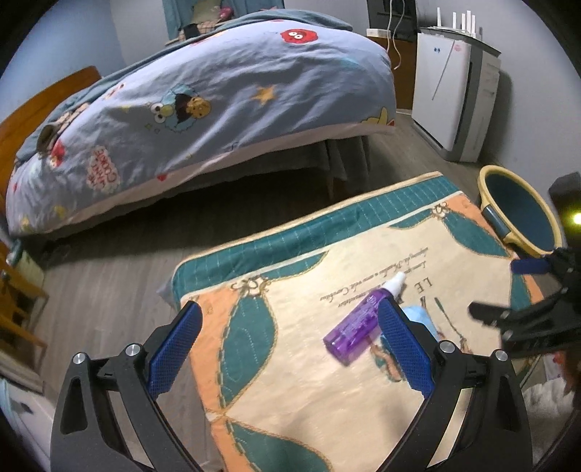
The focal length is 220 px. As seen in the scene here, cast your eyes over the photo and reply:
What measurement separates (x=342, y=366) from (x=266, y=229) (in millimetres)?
486

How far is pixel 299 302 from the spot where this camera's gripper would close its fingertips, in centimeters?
13.7

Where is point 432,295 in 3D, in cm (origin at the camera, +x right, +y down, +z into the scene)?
(18.2, 7.1, 23.9)

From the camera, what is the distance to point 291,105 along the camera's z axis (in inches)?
15.05

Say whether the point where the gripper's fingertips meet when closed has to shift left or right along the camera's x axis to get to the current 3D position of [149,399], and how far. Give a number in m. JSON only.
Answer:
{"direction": "left", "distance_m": 0.041}

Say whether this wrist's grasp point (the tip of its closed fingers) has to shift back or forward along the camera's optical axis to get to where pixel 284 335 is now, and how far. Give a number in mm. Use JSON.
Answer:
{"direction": "forward", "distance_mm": 106}

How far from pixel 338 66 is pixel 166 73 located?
401 millimetres

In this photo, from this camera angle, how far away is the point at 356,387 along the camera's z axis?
190 millimetres

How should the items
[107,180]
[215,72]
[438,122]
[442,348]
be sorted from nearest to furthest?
[442,348], [215,72], [107,180], [438,122]

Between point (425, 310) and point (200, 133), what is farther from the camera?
point (200, 133)

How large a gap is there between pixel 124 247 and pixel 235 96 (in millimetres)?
671

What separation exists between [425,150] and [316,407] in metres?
1.072

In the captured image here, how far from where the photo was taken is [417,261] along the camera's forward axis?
27.0cm

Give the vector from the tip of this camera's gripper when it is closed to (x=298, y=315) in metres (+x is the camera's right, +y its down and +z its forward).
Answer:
(0.009, 0.053, 0.120)

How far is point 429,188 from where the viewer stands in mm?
347

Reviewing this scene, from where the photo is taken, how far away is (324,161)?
0.514 m

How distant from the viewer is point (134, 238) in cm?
69.5

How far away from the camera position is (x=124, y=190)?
506 mm

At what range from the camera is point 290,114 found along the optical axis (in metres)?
0.392

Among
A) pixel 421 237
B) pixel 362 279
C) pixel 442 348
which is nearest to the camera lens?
pixel 442 348

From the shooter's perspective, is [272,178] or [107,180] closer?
[107,180]

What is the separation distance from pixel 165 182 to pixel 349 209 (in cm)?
45.7

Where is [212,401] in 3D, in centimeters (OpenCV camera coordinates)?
(-8.7, 18.0, 19.0)

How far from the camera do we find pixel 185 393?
38.6 centimetres

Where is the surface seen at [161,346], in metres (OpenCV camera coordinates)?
(-0.050, 0.041, 0.069)

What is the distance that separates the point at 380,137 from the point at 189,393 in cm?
120.4

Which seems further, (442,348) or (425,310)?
(425,310)
